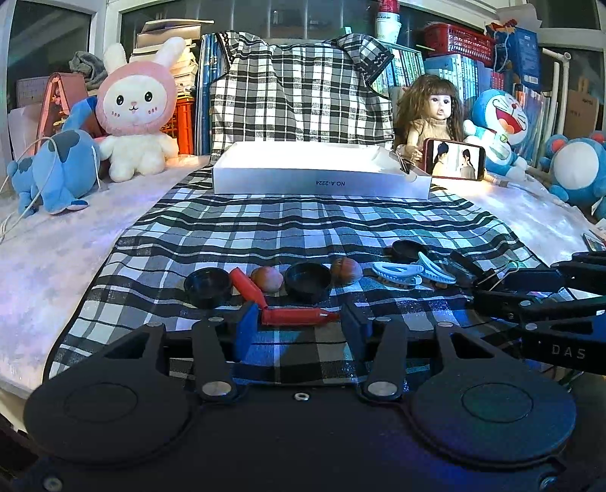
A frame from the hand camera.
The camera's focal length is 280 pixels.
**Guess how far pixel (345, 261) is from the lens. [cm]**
approx. 20.3 cm

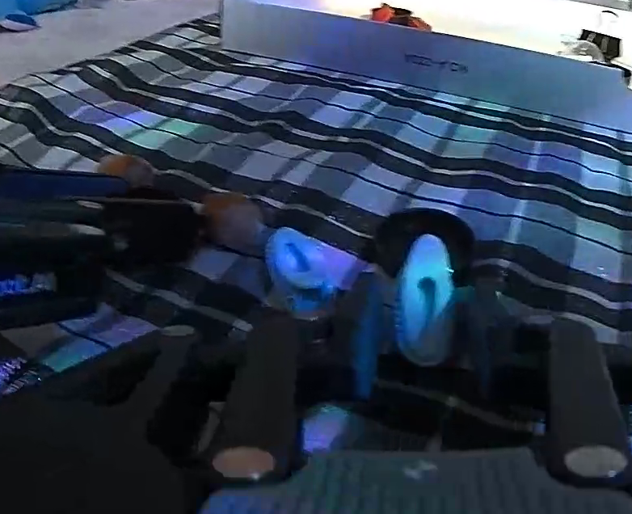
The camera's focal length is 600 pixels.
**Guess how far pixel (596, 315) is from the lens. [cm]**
approx. 17.7 cm

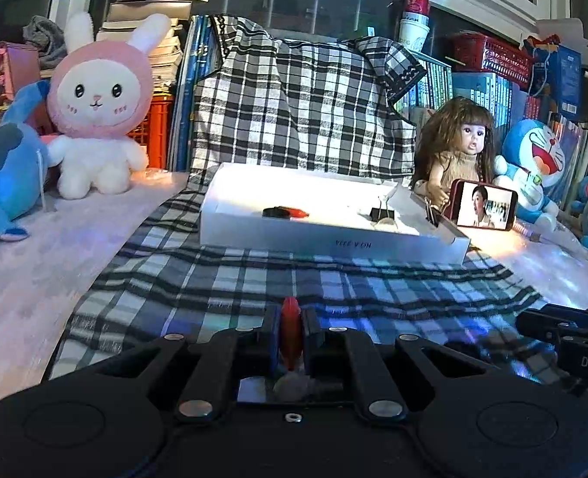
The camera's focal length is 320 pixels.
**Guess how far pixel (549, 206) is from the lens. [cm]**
approx. 56.7 cm

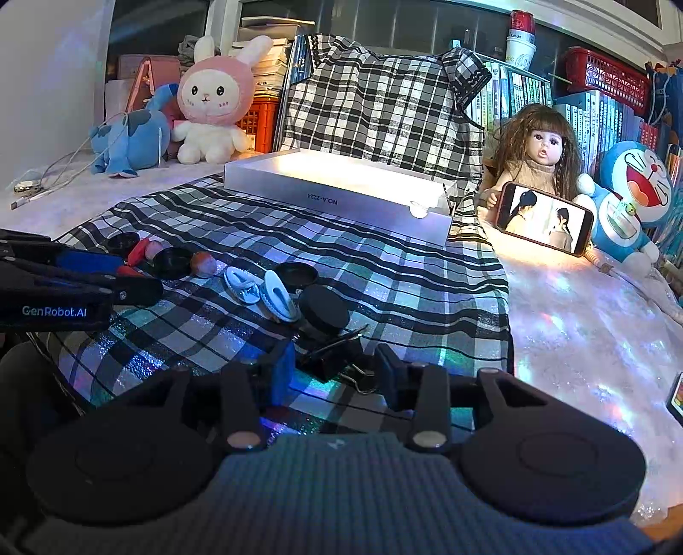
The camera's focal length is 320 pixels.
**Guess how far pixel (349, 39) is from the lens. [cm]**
approx. 58.7 cm

